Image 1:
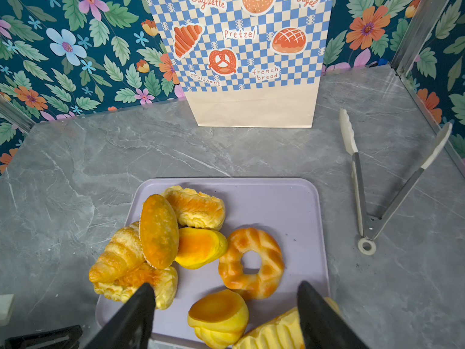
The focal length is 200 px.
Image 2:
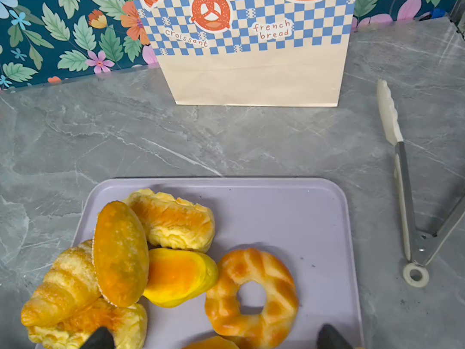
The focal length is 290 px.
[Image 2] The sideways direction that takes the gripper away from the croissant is right.
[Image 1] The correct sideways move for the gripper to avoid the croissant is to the right.
